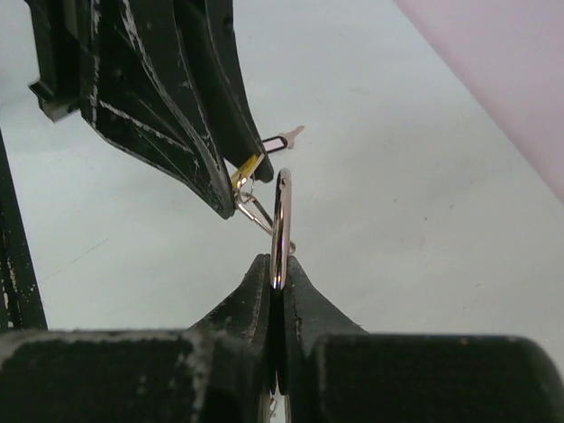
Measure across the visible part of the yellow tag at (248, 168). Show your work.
Physical size ≈ 2.3 cm
Opposite edges: (232, 185), (263, 154)
Size in the image = sqrt((263 - 232)^2 + (185 - 154)^2) = 44 px
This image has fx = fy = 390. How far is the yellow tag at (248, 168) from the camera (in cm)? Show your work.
Depth = focal length * physical size / size in the image = 390 * 2.3 / 44 = 20.4 cm
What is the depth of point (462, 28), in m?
0.666
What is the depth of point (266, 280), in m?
0.111
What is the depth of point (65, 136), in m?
0.458
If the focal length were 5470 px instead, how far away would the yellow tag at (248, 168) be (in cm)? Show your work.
Depth = focal length * physical size / size in the image = 5470 * 2.3 / 44 = 285.9 cm
